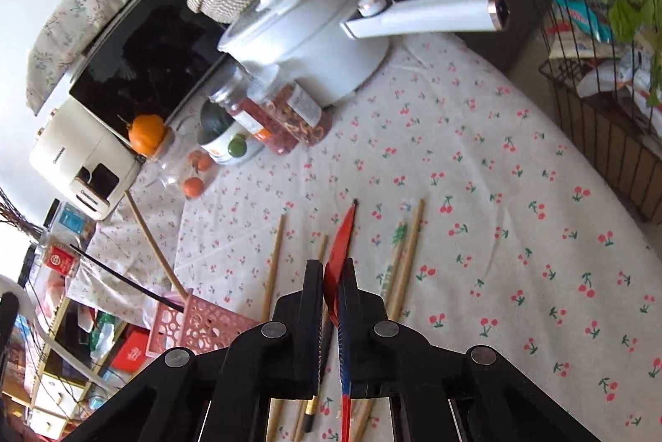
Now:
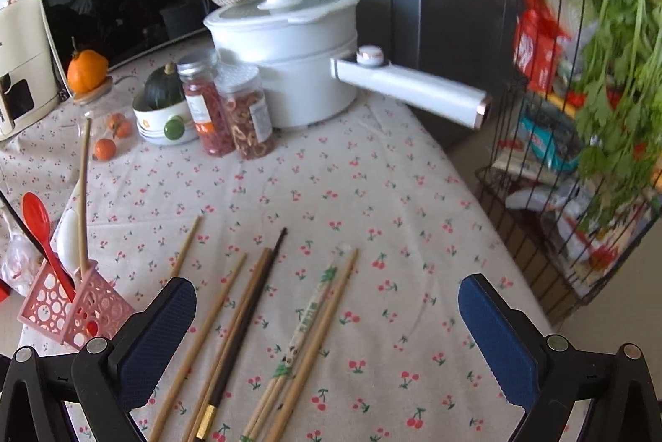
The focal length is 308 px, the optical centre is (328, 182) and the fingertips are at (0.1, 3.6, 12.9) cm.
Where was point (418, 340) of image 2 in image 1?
[494, 281]
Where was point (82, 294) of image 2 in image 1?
[186, 319]
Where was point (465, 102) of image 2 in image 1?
[474, 8]
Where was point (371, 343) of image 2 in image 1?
[449, 294]
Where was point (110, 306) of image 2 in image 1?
[217, 320]
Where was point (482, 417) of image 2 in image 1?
[568, 359]
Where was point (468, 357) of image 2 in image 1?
[549, 290]
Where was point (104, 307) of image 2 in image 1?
[211, 323]
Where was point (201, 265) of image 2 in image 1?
[293, 259]
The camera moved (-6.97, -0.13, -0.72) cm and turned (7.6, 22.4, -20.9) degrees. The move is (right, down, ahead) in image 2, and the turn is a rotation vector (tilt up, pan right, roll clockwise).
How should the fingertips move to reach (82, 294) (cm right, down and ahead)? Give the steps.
Same point in image 1: (186, 319)
Lens distortion: too large to triangulate
Estimated depth ≈ 16.5 cm
Right of the camera ≈ -18.6 cm
Down from the camera ≈ 8.4 cm
From the fingertips = (right, down, depth) - fingertips = (-18.6, 8.4, 16.5) - (0.1, 3.6, 12.9) = (-18.7, 4.8, 3.6) cm
Between the fingers? no
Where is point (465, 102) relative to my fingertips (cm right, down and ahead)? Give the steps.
Same point in image 1: (474, 8)
Lens distortion: too large to triangulate
Estimated depth ≈ 30.8 cm
Right of the camera ≈ 15.1 cm
Down from the camera ≈ -8.8 cm
From the fingertips = (right, down, depth) - fingertips = (15.1, -8.8, 30.8) - (0.1, 3.6, 12.9) = (15.0, -12.4, 17.9) cm
Between the fingers? no
